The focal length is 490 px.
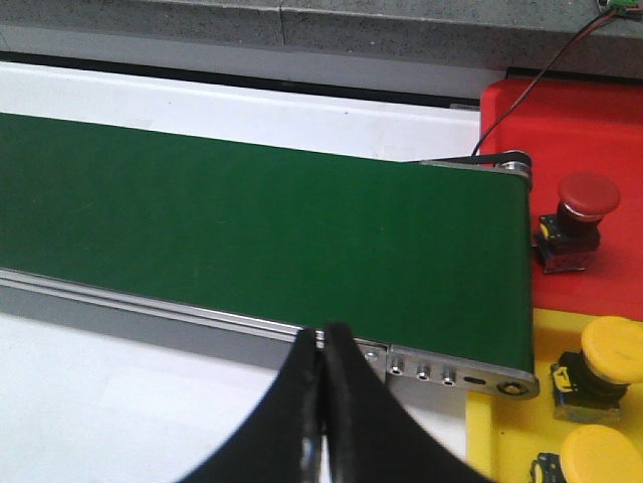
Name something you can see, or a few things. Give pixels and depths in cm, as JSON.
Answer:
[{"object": "lowest yellow button", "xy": [603, 455], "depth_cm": 22.7}]

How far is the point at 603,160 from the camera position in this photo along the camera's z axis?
45.5cm

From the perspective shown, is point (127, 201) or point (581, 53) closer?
point (127, 201)

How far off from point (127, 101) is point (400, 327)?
42.6 centimetres

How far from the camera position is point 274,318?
291 millimetres

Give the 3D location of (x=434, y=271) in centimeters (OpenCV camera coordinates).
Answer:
(7.2, 2.5, 30.6)

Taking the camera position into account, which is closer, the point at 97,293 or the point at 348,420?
the point at 348,420

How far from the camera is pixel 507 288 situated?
29.5 centimetres

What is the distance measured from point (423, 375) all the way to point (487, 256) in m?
0.088

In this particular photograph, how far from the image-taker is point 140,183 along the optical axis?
0.370m

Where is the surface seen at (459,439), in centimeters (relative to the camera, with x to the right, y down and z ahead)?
(8.8, 13.0, 30.9)

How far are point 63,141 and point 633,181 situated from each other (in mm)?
485

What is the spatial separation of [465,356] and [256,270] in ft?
0.440

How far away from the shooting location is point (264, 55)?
0.529 metres

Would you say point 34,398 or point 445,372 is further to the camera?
point 34,398

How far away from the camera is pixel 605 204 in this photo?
1.064 ft

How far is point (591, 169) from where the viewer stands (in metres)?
0.449

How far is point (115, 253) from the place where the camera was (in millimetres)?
329
